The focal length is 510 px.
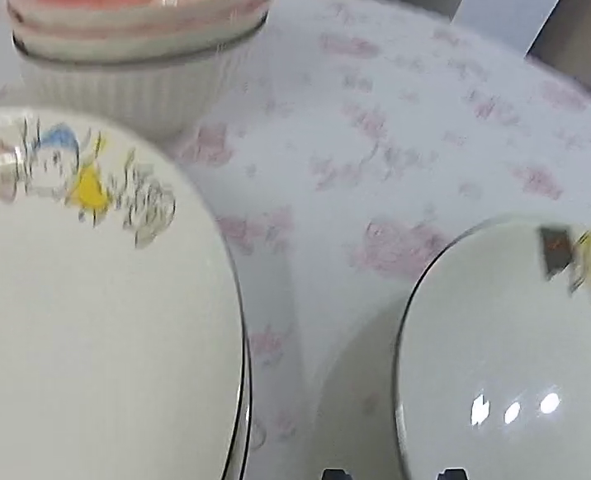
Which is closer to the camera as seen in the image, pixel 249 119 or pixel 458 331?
pixel 458 331

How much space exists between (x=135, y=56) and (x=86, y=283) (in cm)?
8.8

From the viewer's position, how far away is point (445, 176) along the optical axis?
27.5 cm

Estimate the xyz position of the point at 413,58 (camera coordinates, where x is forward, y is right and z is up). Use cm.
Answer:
(37.2, 8.5, 14.5)

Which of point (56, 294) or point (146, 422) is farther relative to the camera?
point (56, 294)

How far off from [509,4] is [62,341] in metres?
1.295

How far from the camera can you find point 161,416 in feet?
0.462

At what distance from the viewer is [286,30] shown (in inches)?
14.31

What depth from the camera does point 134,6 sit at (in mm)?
171

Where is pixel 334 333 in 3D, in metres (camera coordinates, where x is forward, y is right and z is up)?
(0.194, 0.015, -0.036)

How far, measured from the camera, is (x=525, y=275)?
0.207 m

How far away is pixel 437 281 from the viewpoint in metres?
0.180

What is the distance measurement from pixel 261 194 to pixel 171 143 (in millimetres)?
59

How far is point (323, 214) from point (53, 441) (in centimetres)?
15.2

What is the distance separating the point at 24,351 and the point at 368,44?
32.2 cm

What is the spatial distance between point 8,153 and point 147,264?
8.5 centimetres

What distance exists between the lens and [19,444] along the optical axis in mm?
133

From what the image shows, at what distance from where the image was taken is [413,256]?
22.9 cm

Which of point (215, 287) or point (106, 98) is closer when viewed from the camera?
point (215, 287)

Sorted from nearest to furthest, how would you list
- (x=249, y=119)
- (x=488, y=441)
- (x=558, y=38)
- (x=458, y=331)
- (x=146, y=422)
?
1. (x=146, y=422)
2. (x=488, y=441)
3. (x=458, y=331)
4. (x=249, y=119)
5. (x=558, y=38)

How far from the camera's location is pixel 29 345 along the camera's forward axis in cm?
15.6

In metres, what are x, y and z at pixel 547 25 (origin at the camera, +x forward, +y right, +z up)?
(1.248, 0.675, 0.665)

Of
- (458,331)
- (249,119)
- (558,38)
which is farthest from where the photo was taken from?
(558,38)
